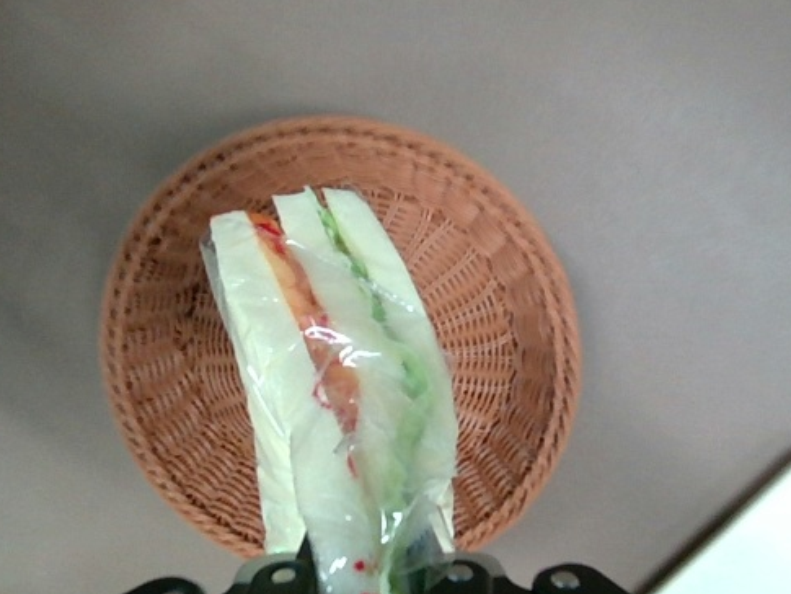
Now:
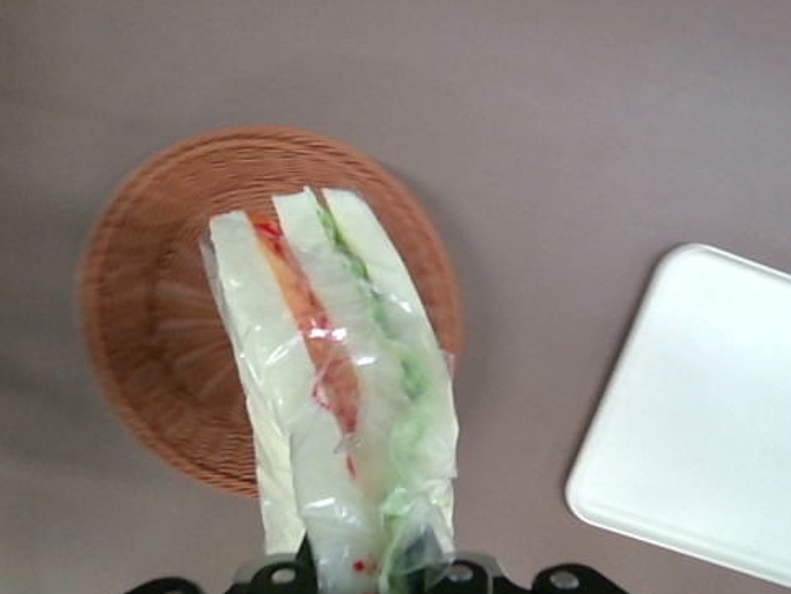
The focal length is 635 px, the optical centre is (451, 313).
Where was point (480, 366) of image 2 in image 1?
[548, 488]
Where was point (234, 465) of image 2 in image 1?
[226, 507]
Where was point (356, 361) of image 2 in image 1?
moved
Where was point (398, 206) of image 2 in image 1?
[548, 293]
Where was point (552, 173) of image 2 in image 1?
[723, 310]
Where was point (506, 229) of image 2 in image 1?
[644, 351]
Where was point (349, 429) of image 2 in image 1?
moved
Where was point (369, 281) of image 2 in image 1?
moved
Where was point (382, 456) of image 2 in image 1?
moved
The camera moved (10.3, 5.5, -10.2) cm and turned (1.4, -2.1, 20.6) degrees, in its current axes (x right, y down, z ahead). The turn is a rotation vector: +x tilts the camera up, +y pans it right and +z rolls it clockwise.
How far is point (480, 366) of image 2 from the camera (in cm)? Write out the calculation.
In image 1: (548, 488)
Lens distortion: small
Without the rotation = (548, 488) rotated by (-1.4, 2.1, -20.6) degrees = (631, 456)
Disparity in x = 631 - 480 = 151 px
Pixels from centre = 631 - 451 = 180 px
Depth = (focal length * move right - pixels from centre * move ahead) / disparity = (635 * 10.3 - 180 * (-10.2)) / 151 = (6540.5 - (-1836)) / 151 = 8376.5 / 151 = 55.5 cm
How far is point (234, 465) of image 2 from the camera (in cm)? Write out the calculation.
In image 1: (226, 507)
Lens distortion: small
Without the rotation = (226, 507) rotated by (-1.4, 2.1, -20.6) degrees = (334, 585)
Disparity in y = 585 - 465 = 120 px
Pixels from centre = 585 - 313 = 272 px
Depth = (focal length * move down - pixels from centre * move ahead) / disparity = (635 * 5.5 - 272 * (-10.2)) / 120 = (3492.5 - (-2774.4)) / 120 = 6266.9 / 120 = 52.2 cm
